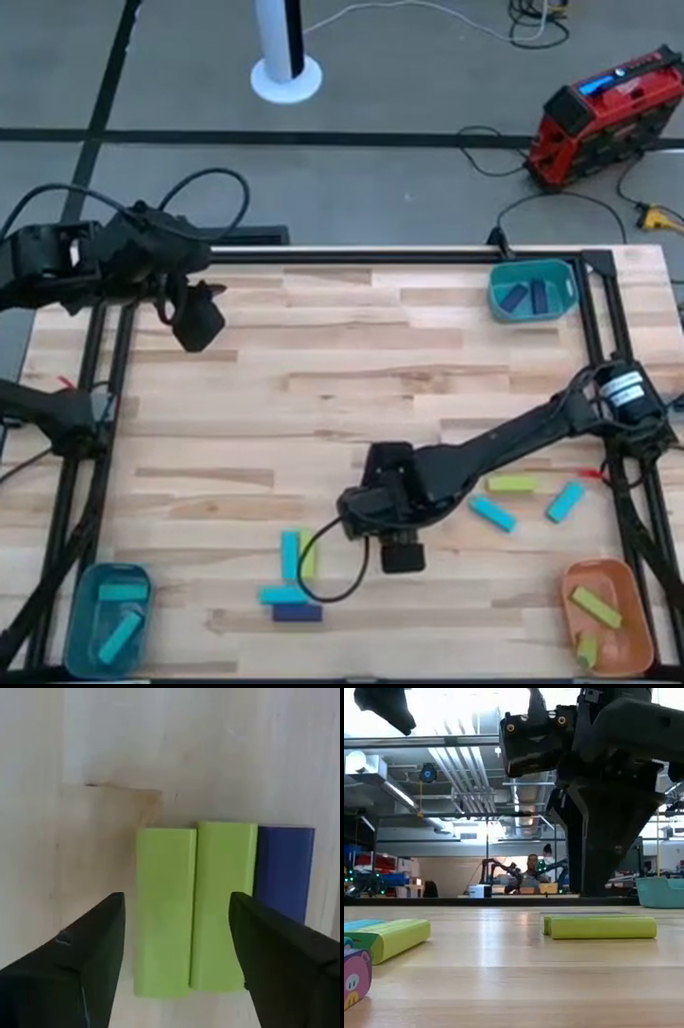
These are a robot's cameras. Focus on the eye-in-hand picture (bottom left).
Please tell me the depth of the dark purple block at 284,872 as seen from the camera.
Answer: About 13.1 centimeters.
Checking alignment with the dark purple block at 284,872: does the arm go left or right?
Answer: Right.
The dark purple block at 284,872 relative to the end effector axis, up/down, as seen from the wrist camera?
Answer: Up by 0.3 centimeters.
